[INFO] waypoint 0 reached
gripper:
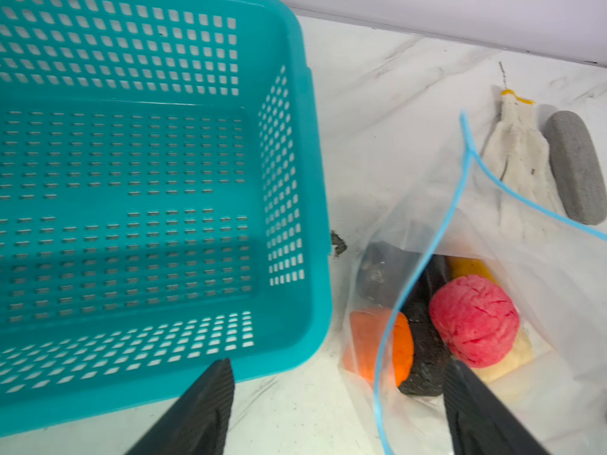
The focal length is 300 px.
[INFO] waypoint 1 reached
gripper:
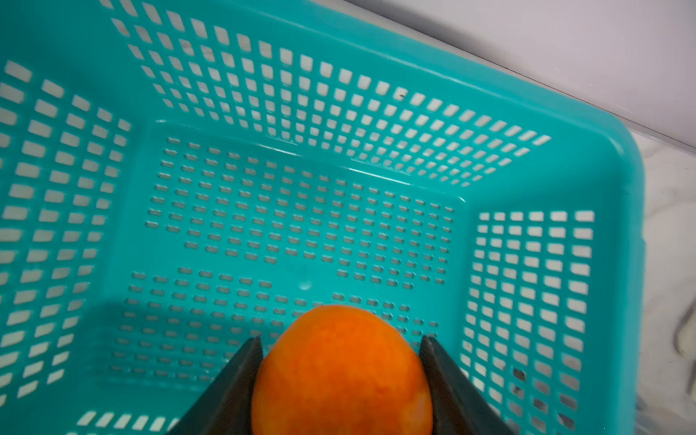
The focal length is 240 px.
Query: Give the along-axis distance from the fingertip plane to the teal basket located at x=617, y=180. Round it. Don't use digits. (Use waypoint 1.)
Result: three inches
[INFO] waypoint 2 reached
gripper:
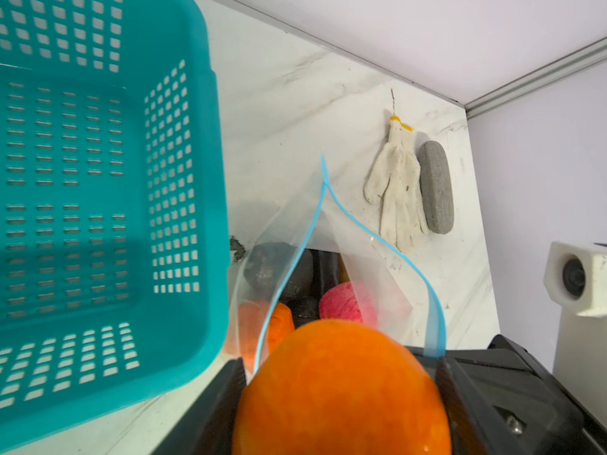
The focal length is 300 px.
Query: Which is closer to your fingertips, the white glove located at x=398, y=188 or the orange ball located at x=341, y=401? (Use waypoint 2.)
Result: the orange ball
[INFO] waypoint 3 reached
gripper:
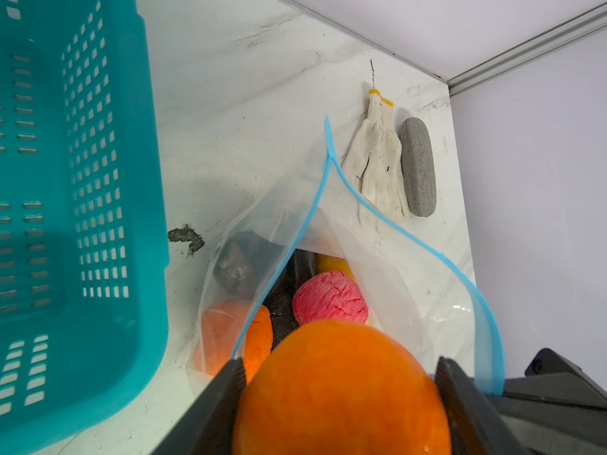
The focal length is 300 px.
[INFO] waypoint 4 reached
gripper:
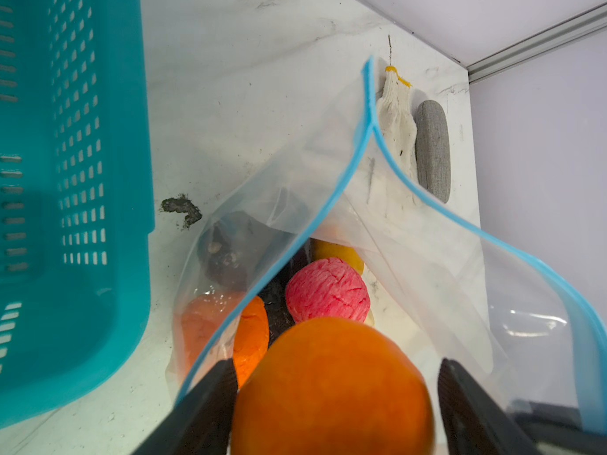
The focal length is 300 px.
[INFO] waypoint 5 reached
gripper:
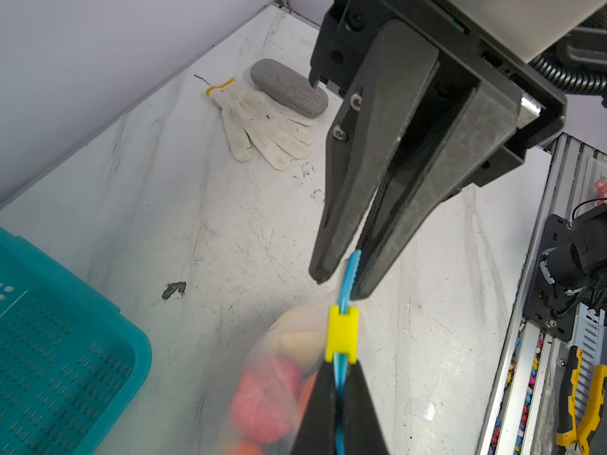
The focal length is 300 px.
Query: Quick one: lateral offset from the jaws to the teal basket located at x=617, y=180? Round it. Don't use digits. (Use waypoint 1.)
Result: right: seven inches
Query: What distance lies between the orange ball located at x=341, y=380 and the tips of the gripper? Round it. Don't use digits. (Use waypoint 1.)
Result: one inch
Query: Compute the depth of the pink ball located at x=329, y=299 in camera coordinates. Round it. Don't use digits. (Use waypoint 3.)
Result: ten inches
